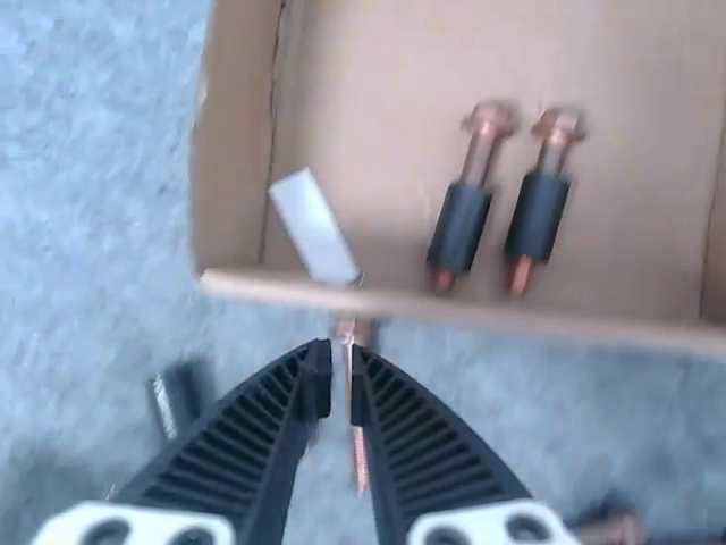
1. Is the white strip near <314, 225> more distant from the camera than 30 cm? True or false?
False
2. What's the z-distance of point <664, 219> from the camera? Tell me briefly.
21.1 cm, roughly.
3. I want to know how far point <340, 56> is from the camera. Answer in a sentence.
I'd say 21.5 cm.
4. In this image, is point <202, 391> over 50 cm away from the camera? True or false?
False
